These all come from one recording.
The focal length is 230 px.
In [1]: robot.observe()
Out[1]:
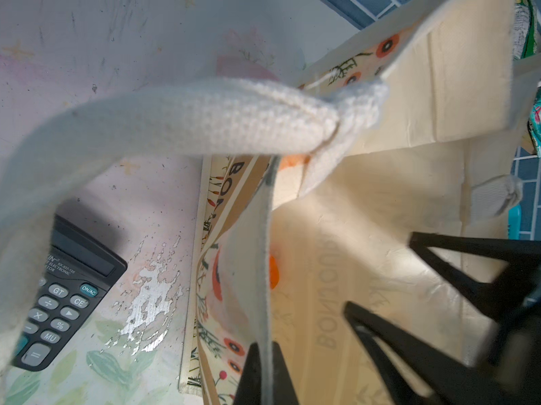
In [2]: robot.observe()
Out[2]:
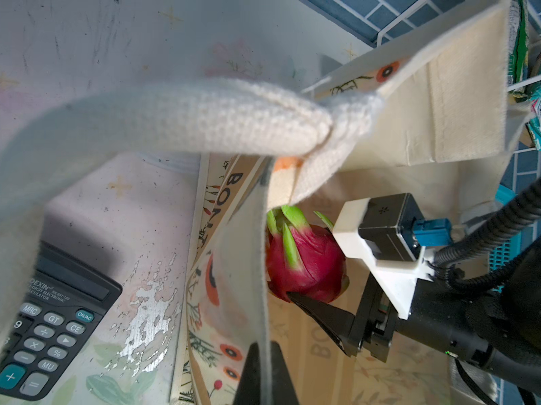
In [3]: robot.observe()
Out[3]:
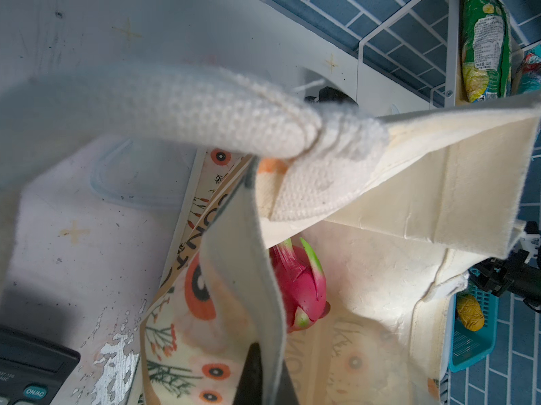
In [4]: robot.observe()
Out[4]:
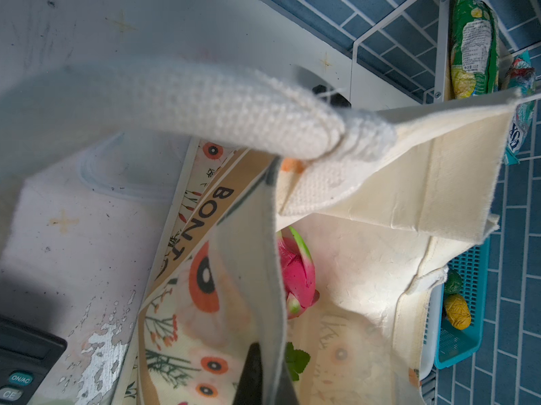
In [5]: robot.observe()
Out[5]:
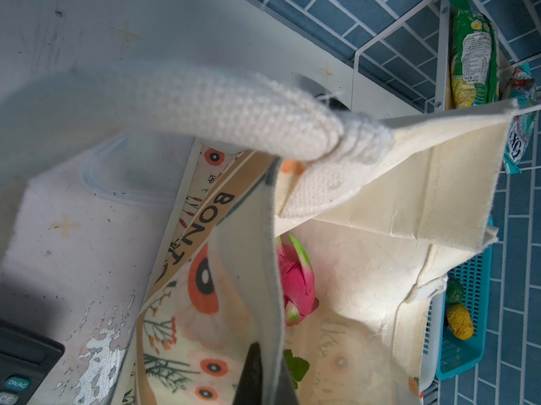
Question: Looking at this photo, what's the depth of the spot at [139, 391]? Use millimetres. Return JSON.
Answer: {"estimate_mm": 124}

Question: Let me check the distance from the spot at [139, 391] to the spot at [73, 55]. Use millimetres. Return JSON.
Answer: {"estimate_mm": 316}

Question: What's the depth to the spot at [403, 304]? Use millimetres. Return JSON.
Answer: {"estimate_mm": 232}

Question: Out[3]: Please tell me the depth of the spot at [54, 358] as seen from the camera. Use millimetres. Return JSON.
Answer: {"estimate_mm": 190}

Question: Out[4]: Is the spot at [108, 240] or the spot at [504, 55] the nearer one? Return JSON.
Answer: {"estimate": "spot at [108, 240]"}

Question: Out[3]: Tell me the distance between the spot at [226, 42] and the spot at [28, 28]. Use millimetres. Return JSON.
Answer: {"estimate_mm": 211}

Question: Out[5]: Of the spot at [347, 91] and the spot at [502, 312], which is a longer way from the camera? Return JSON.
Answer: {"estimate": "spot at [502, 312]"}

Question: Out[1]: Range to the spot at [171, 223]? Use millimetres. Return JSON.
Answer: {"estimate_mm": 303}

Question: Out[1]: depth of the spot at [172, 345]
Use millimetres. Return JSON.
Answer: {"estimate_mm": 303}

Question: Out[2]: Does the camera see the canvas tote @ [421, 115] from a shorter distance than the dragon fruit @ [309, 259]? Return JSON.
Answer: {"estimate": true}

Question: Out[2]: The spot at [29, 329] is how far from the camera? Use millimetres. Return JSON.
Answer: {"estimate_mm": 215}

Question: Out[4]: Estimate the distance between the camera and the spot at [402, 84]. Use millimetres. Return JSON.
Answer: {"estimate_mm": 603}

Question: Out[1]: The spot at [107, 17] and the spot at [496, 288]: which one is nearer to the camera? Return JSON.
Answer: {"estimate": "spot at [496, 288]"}

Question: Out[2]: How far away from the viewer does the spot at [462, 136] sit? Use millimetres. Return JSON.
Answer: {"estimate_mm": 144}

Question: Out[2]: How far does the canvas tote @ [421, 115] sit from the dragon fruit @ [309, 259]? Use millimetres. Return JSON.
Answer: {"estimate_mm": 134}

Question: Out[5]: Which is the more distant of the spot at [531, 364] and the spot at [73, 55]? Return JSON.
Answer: {"estimate": "spot at [531, 364]"}

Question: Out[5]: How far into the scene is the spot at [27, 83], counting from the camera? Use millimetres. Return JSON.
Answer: {"estimate_mm": 231}

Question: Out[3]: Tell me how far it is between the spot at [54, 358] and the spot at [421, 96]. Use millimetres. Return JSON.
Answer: {"estimate_mm": 823}

